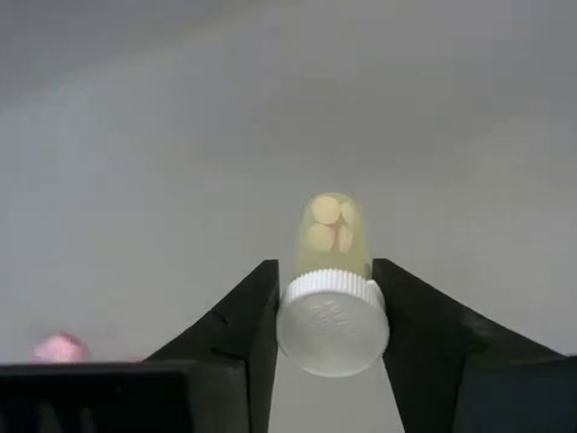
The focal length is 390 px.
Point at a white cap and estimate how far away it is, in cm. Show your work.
Position in the image: (329, 324)
Opposite edges: (277, 323), (387, 323)
Apparent size = 387 - 277 = 110 px
Actual size ~ 2.4 cm
Distance = focal length * actual size / apparent size = 390 * 2.4 / 110 = 8.5 cm
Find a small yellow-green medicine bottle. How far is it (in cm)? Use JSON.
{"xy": [332, 235], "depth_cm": 10.2}
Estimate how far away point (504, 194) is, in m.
0.170
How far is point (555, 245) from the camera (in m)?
0.174
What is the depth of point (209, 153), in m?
0.187
